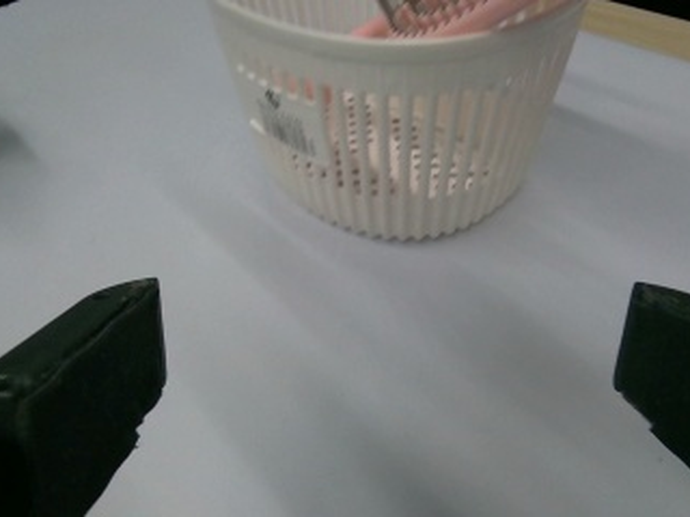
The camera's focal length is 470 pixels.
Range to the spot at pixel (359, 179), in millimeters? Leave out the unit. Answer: 193
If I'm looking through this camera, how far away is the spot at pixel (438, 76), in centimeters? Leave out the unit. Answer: 14.7
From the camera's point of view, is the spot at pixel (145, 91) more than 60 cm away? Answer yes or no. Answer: No
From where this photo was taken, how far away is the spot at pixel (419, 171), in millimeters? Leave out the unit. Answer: 182
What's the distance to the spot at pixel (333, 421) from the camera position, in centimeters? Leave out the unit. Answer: 17.3
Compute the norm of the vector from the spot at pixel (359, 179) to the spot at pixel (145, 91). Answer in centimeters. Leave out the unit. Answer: 21.6
